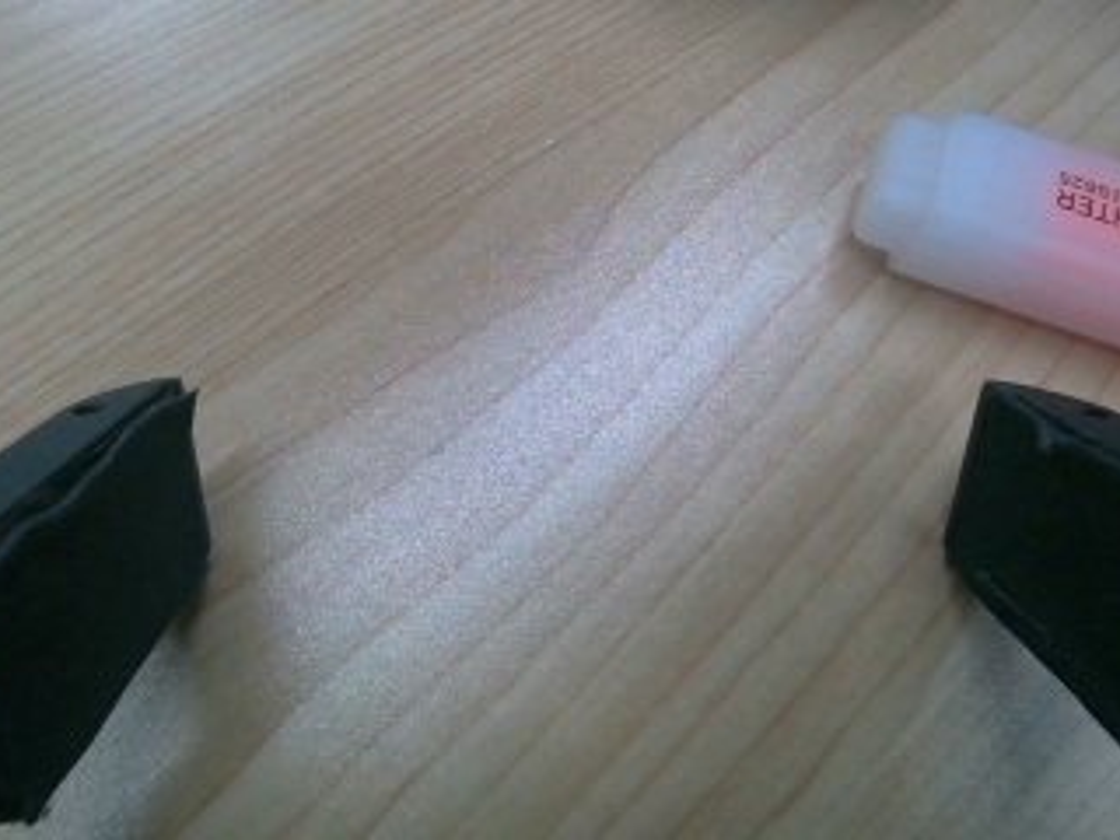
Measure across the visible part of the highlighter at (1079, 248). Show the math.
Real span ≈ 2.3 cm
Edge pixels: (1053, 326), (1109, 160)
Apparent span = √((1109 − 1053)² + (326 − 160)²) = 175 px
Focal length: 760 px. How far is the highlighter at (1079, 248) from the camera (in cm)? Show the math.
Depth = focal length × real span / apparent span = 760 × 2.3 / 175 = 10.0 cm
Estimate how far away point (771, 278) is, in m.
0.112
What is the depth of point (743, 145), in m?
0.122
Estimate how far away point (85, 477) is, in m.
0.065
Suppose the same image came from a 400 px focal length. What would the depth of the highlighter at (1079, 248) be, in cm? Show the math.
Depth = focal length × real span / apparent span = 400 × 2.3 / 175 = 5.3 cm
